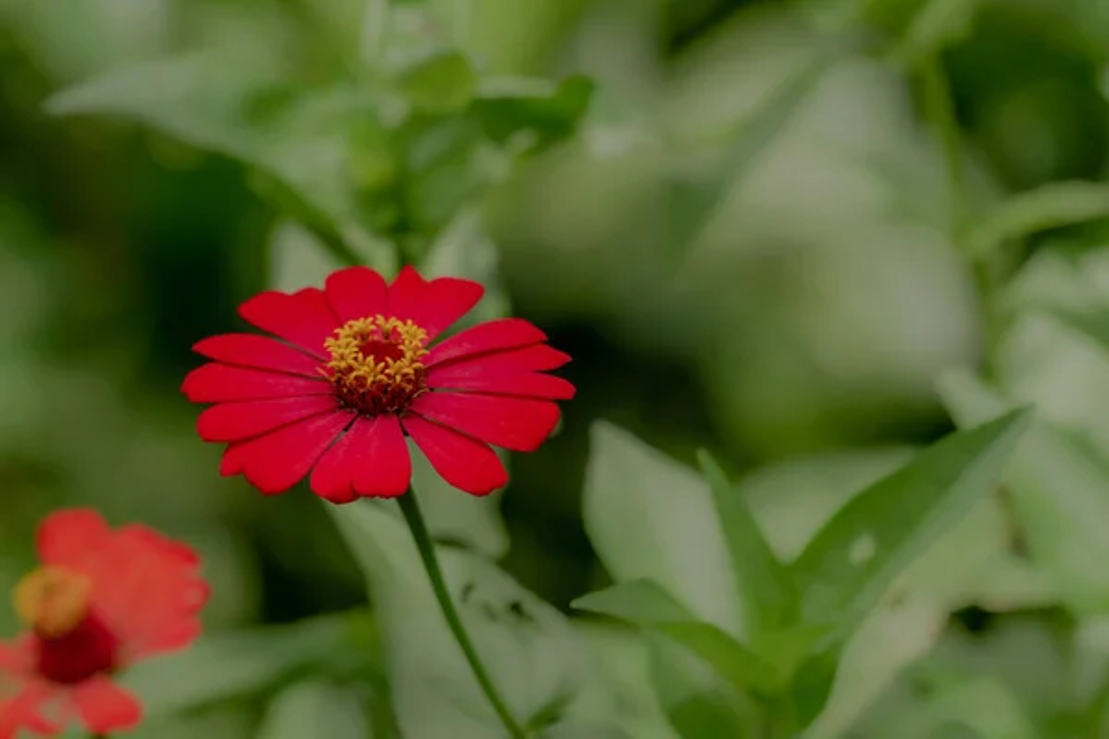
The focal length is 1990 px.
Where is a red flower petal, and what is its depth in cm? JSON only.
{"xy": [492, 418], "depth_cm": 28.7}
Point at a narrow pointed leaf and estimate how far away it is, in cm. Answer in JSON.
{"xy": [899, 521], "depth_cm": 31.4}
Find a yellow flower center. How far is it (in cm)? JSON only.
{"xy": [377, 364], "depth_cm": 29.9}
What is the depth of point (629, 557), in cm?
35.0
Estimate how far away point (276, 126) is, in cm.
40.2
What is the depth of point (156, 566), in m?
0.355
